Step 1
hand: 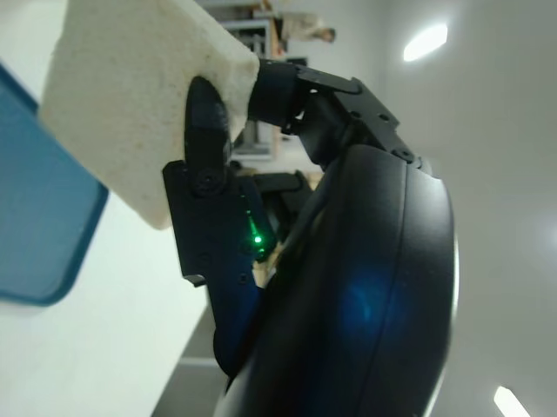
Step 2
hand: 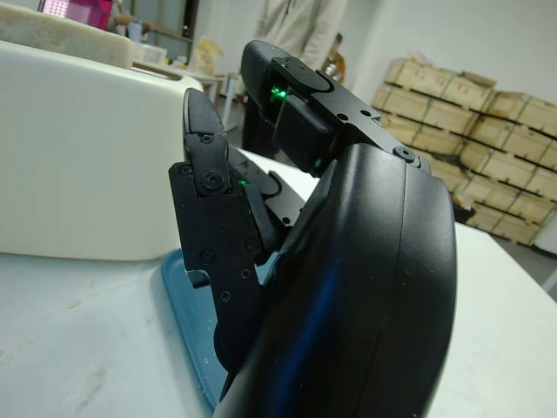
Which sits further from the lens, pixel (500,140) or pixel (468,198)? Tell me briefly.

I'd go with pixel (468,198).

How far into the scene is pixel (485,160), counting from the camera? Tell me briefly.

That's 241.6 cm.

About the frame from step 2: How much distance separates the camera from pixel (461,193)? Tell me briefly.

It's roughly 265.3 cm from the lens.

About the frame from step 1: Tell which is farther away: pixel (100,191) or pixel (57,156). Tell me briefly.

pixel (100,191)

